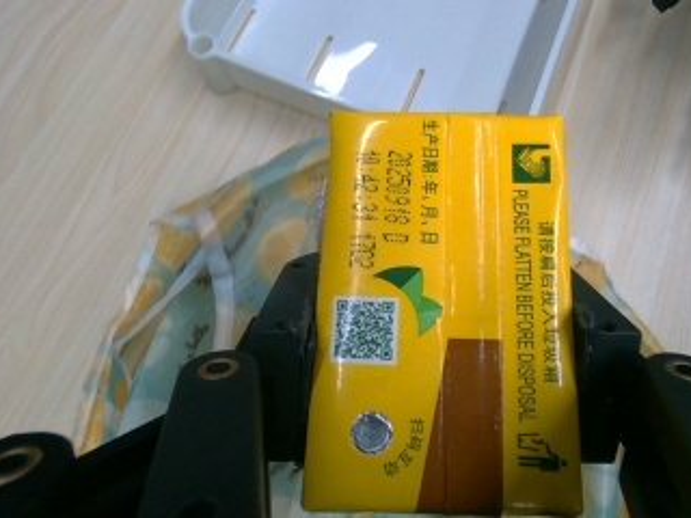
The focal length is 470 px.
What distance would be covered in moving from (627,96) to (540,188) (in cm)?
26.4

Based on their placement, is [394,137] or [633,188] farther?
[633,188]

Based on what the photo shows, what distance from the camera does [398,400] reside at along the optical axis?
7.3cm

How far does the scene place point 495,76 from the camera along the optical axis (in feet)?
0.95

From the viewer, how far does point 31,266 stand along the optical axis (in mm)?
277

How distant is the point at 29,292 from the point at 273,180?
174 mm

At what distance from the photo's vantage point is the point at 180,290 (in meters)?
0.21

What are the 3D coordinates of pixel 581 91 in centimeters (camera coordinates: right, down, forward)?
(15.0, -10.6, 28.5)

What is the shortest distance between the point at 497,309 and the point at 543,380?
13mm

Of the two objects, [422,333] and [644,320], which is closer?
[422,333]

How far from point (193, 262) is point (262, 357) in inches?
5.98

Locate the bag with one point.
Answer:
(195,268)

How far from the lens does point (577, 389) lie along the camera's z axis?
72 millimetres

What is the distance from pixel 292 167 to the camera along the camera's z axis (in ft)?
0.64

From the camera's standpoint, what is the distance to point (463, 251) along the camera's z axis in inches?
3.09

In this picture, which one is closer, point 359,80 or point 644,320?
point 644,320

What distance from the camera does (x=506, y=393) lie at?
7.2cm

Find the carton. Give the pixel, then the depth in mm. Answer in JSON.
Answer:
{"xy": [443, 314], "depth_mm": 76}

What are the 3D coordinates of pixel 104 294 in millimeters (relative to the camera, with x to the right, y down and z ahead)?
(-133, 20, 271)
